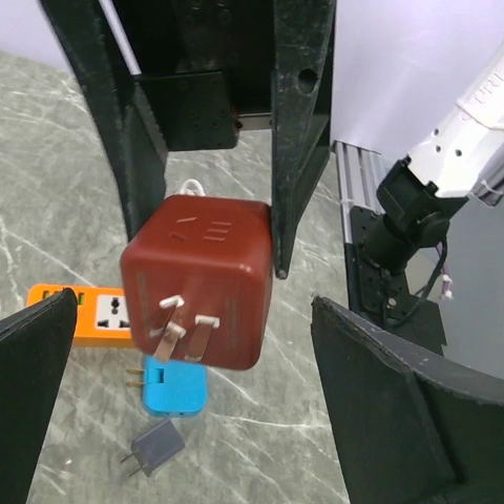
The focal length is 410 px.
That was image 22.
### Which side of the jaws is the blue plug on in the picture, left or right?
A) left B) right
A) left

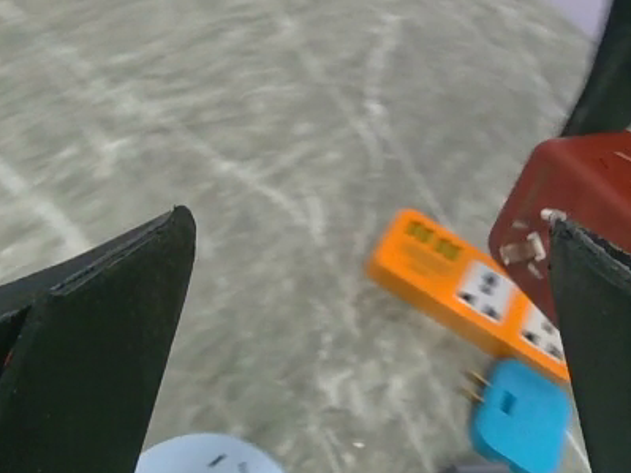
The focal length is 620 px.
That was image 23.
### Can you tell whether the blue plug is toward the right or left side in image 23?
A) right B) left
A) right

